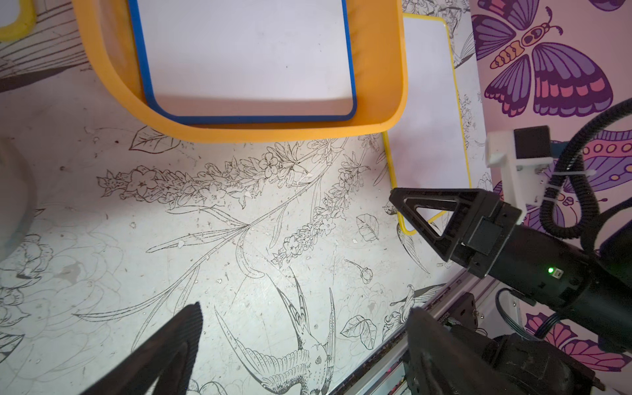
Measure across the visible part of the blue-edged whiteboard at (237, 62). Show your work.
Real span ≈ 21.5 cm
Edges: (139, 62), (352, 62)
Span in pixels = 352 - 139 = 213 px
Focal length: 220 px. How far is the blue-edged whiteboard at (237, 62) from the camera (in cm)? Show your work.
Distance from the camera = focal length × real span / span in pixels = 220 × 21.5 / 213 = 22.2 cm
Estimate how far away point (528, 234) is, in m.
0.208
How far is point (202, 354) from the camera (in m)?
0.198
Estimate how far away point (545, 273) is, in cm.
19.2
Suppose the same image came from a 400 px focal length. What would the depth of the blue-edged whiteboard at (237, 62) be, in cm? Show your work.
Distance from the camera = focal length × real span / span in pixels = 400 × 21.5 / 213 = 40.4 cm
